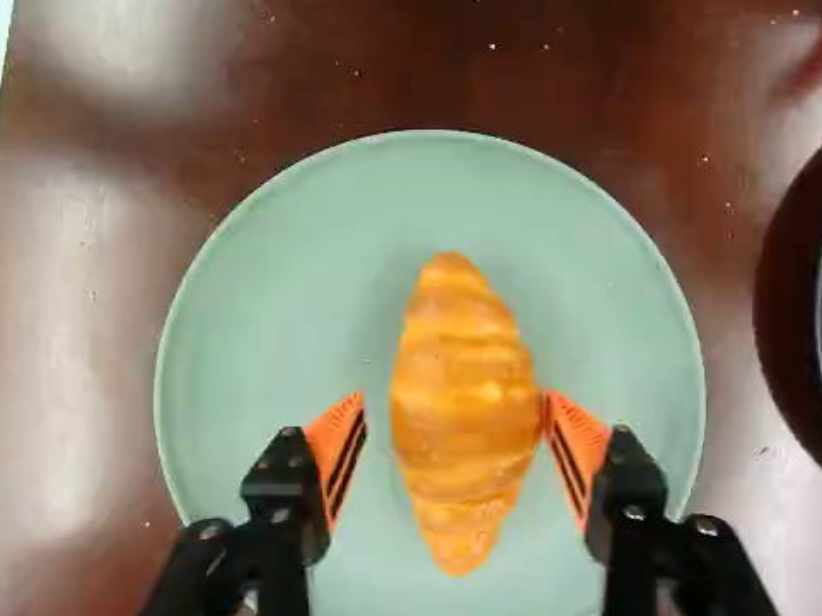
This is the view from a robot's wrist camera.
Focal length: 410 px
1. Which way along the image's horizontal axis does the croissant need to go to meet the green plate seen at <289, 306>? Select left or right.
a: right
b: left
b: left
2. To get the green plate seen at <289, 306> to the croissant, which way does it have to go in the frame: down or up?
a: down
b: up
a: down
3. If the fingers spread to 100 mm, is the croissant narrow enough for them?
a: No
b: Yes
b: Yes
